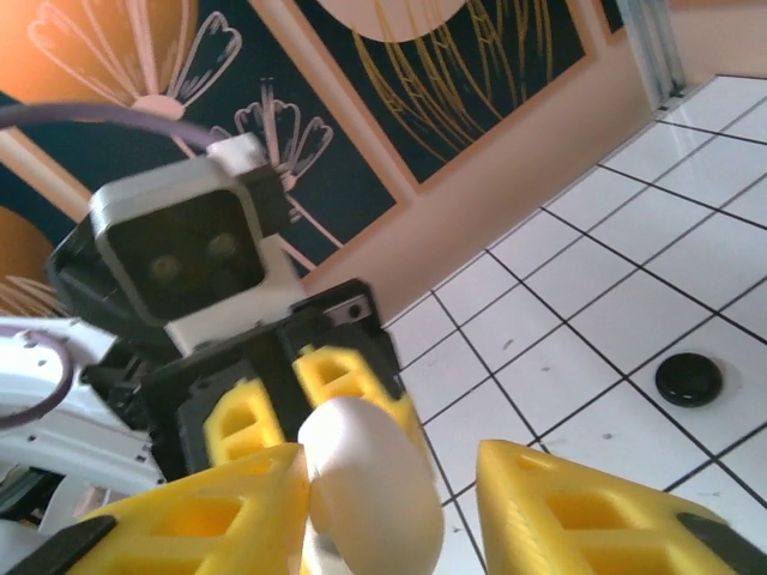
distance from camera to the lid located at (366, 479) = 9.0 centimetres
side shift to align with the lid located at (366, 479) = left by 0.5 centimetres
